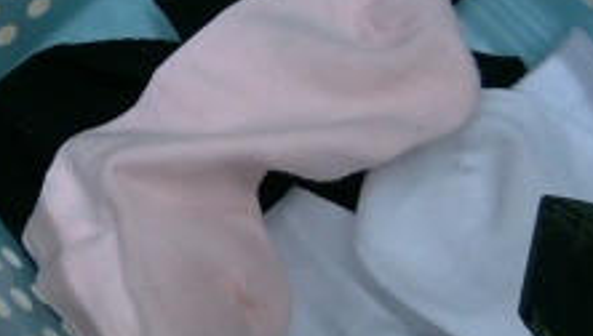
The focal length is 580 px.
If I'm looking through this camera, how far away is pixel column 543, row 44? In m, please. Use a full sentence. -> The camera sees pixel column 543, row 44 at a depth of 0.217 meters.
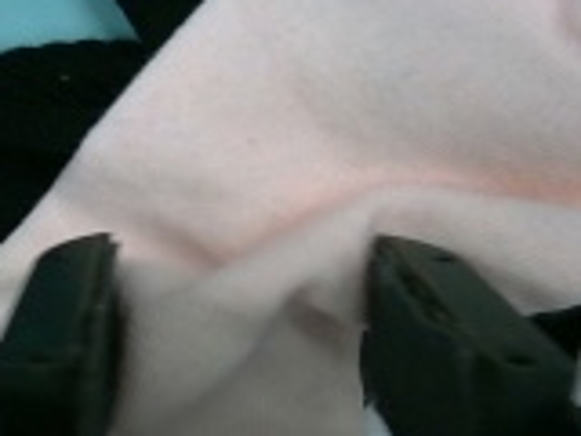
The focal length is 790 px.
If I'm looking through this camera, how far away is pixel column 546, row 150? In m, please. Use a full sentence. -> The camera sees pixel column 546, row 150 at a depth of 0.088 meters.
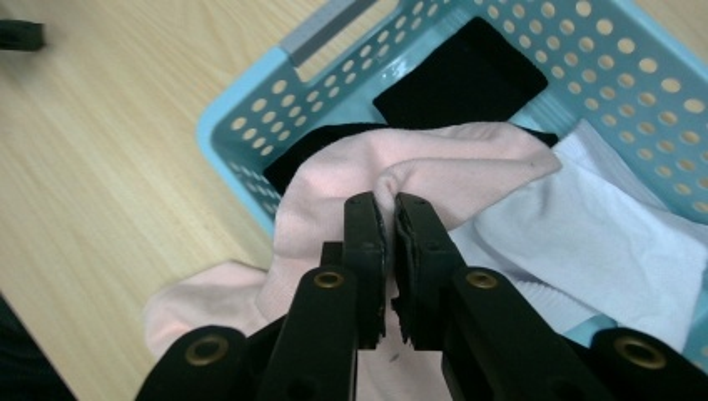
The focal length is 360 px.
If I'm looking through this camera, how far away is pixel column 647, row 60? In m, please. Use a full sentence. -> The camera sees pixel column 647, row 60 at a depth of 0.186 meters.
